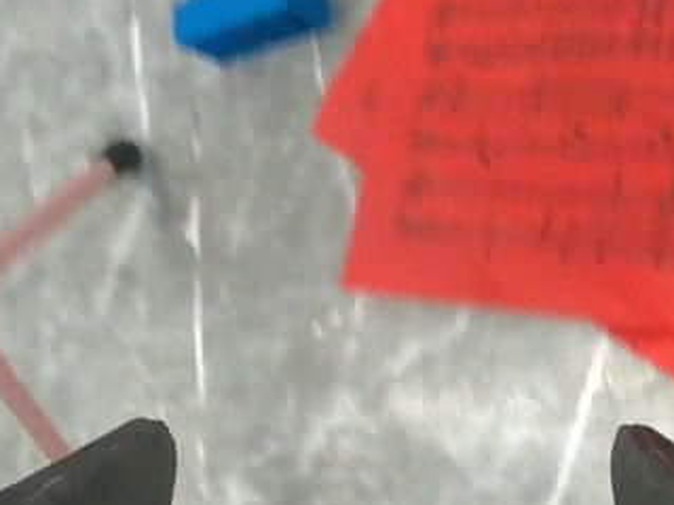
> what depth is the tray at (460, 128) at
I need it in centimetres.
No tray in view
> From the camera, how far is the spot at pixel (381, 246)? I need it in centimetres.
38.3 centimetres
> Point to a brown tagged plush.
Not in the image
